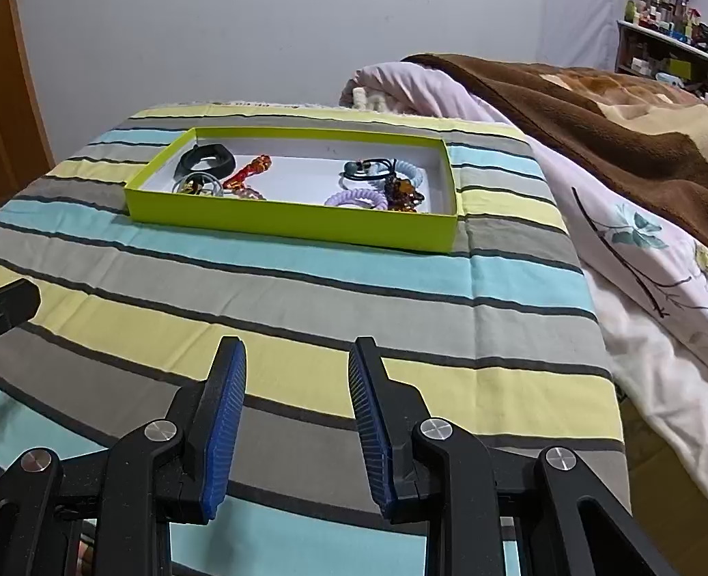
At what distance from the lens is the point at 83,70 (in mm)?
1043

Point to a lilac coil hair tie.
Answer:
[356, 198]

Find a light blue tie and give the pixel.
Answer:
[414,172]

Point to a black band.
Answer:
(207,159)

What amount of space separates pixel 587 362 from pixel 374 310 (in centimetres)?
14.6

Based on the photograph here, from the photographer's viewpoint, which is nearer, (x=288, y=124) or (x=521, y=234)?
(x=521, y=234)

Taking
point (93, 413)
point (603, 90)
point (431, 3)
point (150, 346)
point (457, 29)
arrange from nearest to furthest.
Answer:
point (93, 413), point (150, 346), point (603, 90), point (431, 3), point (457, 29)

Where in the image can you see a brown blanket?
[673,142]

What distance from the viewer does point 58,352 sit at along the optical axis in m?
0.220

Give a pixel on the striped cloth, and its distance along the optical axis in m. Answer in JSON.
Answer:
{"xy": [270, 326], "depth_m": 0.256}

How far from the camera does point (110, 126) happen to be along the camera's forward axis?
1.205 m

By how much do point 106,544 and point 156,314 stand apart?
22.9cm

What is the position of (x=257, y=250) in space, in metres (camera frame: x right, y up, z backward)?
(-0.073, 0.028, -0.311)

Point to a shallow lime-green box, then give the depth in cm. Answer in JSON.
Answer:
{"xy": [298, 224], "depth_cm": 31.3}

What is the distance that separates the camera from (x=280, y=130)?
420mm

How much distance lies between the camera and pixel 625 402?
1.279 feet

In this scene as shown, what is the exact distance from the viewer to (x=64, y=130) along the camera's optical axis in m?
1.141

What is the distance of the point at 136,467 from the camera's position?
6.6cm

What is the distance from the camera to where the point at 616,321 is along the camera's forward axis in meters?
0.421

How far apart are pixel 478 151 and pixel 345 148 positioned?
158 millimetres

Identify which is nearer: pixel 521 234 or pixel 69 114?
pixel 521 234

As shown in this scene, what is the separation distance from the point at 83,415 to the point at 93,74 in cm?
136.7

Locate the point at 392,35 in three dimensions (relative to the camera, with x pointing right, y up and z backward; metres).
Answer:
(0.171, 0.924, -1.359)
